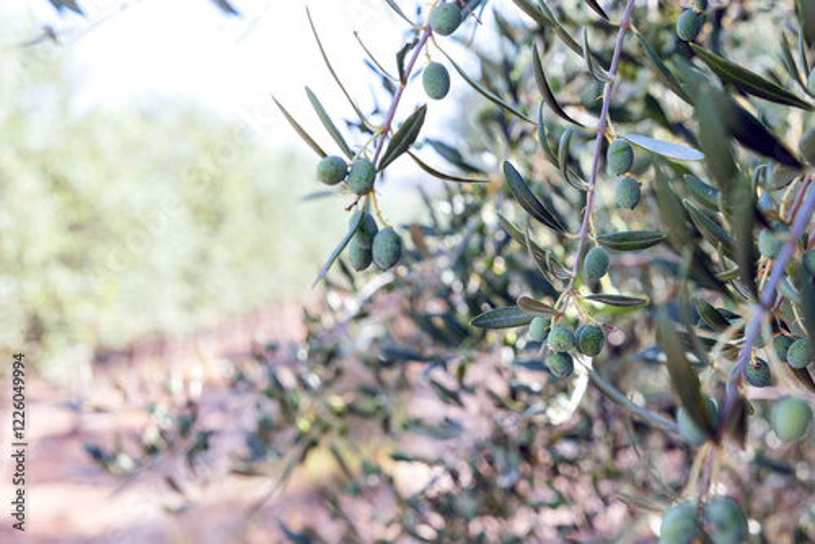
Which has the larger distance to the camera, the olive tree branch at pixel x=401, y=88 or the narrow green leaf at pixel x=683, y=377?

olive tree branch

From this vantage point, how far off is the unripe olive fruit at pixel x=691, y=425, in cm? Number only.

41.5

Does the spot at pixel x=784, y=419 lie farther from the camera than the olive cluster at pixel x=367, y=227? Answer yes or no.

no

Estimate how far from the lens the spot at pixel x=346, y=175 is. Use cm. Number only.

50.0

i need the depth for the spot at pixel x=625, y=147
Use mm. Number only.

510

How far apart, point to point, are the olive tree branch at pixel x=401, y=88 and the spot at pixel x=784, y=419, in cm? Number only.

24.2

